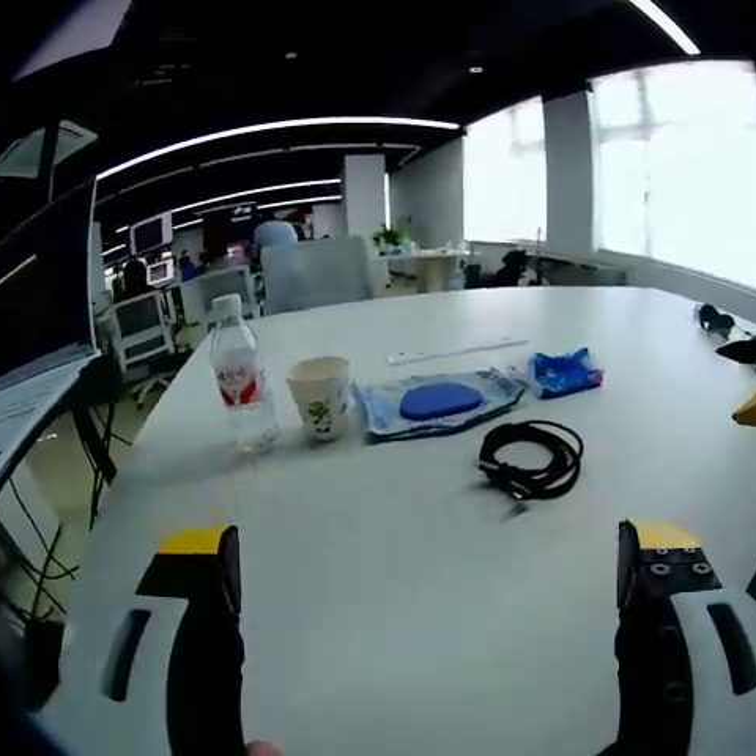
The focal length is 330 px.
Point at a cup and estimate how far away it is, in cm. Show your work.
Location: (317, 381)
Endpoints: (293, 398), (347, 398)
Size in the image = 347 - 293 = 54 px
Actual size ≈ 5.9 cm
Depth = focal length · actual size / size in the image = 330 · 5.9 / 54 = 36.1 cm
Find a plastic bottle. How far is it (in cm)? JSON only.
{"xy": [237, 361], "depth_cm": 30.8}
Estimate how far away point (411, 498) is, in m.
0.290
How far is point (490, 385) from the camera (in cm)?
46.5
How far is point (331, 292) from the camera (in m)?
1.293
